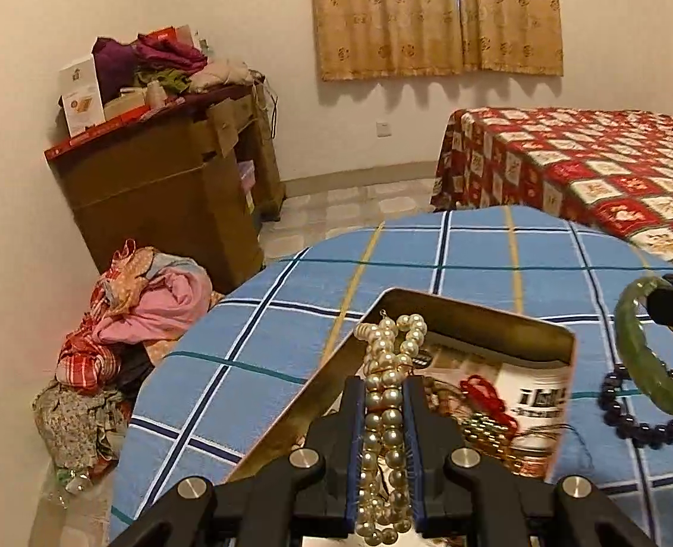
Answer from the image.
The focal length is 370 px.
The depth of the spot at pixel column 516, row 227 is 39.3 cm.
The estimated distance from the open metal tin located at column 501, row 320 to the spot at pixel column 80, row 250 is 137.9 cm.
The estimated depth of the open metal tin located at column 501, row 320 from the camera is 23.7 cm.
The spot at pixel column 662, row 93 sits 163.6 cm from the camera.
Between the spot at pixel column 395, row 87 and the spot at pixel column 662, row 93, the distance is 206.4 cm.
